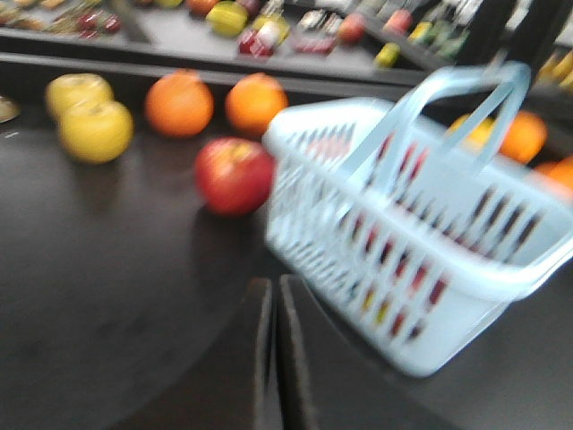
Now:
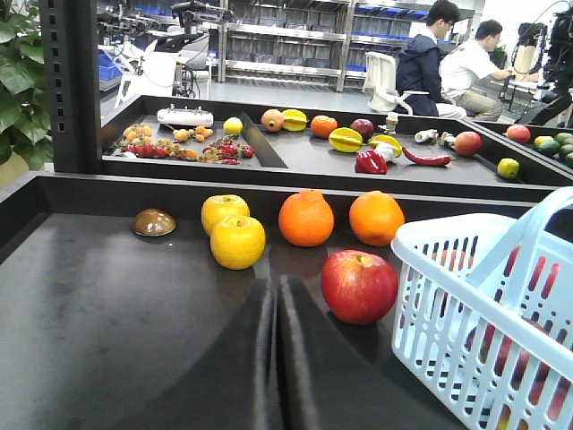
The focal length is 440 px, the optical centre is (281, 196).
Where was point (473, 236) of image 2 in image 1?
[351, 122]
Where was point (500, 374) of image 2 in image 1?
[370, 252]
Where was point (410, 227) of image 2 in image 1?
[288, 114]
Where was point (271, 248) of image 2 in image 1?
[143, 137]
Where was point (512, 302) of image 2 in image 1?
[384, 185]
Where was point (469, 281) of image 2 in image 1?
[345, 167]
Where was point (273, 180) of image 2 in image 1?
[141, 60]
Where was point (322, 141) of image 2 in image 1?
[201, 18]
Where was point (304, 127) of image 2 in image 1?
[181, 2]
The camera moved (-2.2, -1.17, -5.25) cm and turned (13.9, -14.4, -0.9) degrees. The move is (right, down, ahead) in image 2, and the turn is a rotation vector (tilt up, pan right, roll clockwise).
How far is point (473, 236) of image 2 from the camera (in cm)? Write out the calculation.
Same point in image 1: (351, 122)
Lens distortion: small
With the camera's turn undone = (351, 122) rotated by (-13.9, 14.4, 0.9) degrees = (471, 231)
Shift in y = 231 - 236 = -5 px, too small to triangulate
Estimated depth: about 54.7 cm
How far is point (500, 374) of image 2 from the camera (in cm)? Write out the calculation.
Same point in image 1: (370, 252)
Lens distortion: small
With the camera's turn undone = (370, 252) rotated by (-13.9, 14.4, 0.9) degrees = (503, 380)
Shift in y = 380 - 374 = 6 px, too small to triangulate
Estimated depth: about 39.6 cm
